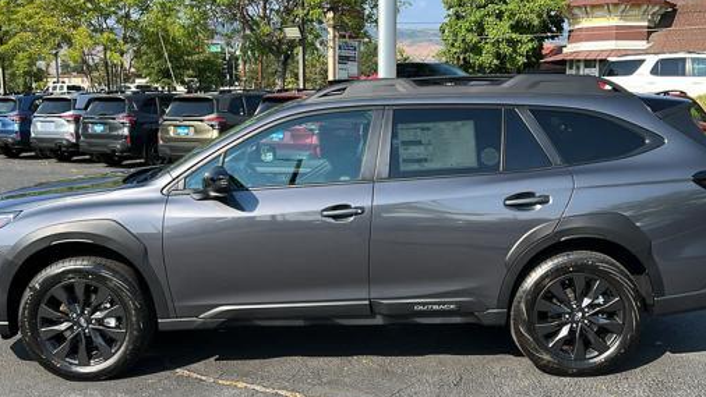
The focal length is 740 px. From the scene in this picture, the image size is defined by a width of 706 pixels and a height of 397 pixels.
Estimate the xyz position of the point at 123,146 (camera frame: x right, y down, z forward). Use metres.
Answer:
(-5.23, -1.17, 16.78)

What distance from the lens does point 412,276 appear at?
4.28 m

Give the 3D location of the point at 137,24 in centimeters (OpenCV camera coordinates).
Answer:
(-800, -647, 2744)

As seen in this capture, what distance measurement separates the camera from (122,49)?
90.6ft

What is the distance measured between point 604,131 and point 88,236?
314 cm

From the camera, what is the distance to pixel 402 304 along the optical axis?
4.30 m

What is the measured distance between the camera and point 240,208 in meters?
4.27

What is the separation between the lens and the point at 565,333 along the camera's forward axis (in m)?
4.33

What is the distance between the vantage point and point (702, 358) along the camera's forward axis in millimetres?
4665

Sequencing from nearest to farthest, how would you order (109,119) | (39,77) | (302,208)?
(302,208)
(109,119)
(39,77)

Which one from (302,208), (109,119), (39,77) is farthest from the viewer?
(39,77)

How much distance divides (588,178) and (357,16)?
861 inches

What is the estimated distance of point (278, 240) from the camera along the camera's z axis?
4232 millimetres

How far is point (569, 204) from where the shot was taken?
4267 mm

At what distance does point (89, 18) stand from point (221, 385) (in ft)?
84.6

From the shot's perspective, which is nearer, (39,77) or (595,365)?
(595,365)

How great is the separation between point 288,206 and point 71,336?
1.53m

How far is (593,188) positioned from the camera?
430 centimetres

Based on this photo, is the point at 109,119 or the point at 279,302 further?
the point at 109,119

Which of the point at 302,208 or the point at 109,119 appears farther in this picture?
the point at 109,119

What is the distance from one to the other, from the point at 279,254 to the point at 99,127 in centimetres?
1409

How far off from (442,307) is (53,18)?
26.6 m

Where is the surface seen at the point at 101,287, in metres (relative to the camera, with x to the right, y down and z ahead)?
(-1.49, 0.53, 4.32)
